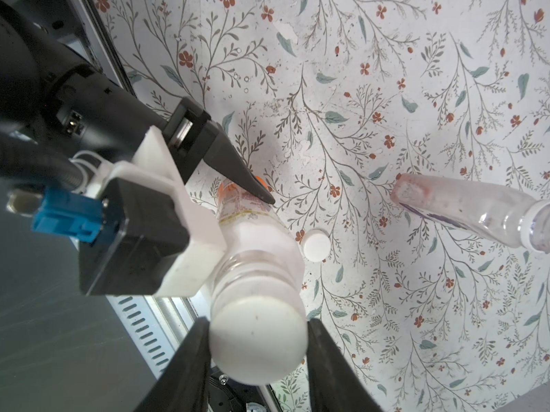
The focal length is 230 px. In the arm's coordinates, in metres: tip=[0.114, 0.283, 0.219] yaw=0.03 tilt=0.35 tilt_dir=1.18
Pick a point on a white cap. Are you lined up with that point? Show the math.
White cap: at (258, 342)
Going straight down, the gripper lands at: (259, 333)
Gap right in the image: about -0.002 m
Gap up in the image: about 0.004 m
Image right, in the arm's axes = (cos(yaw), sin(yaw)) = (cos(0.03), sin(0.03)) = (1.000, 0.030)
Image up, in the arm's axes = (-sin(yaw), cos(yaw)) = (-0.030, 1.000)
Move = gap right * image right + gap up * image up = -0.002 * (1.000, 0.030) + 0.004 * (-0.030, 1.000) = (-0.002, 0.004) m
Goal = tip + move = (0.114, 0.283) + (-0.002, 0.004) = (0.112, 0.287) m
Length of the move = sqrt((-0.002)^2 + 0.004^2) = 0.004 m
Lined up (within 0.02 m)? 0.004 < 0.02, so yes
